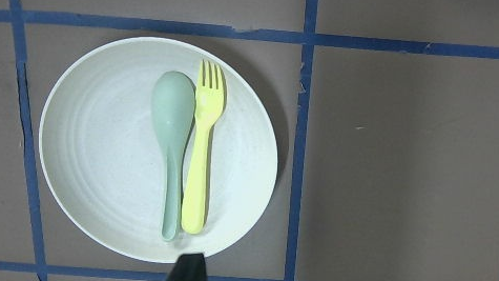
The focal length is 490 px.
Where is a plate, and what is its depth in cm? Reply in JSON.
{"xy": [102, 162], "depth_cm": 43.6}
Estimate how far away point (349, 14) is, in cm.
40.1
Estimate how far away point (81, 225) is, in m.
0.43
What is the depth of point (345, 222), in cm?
45.9
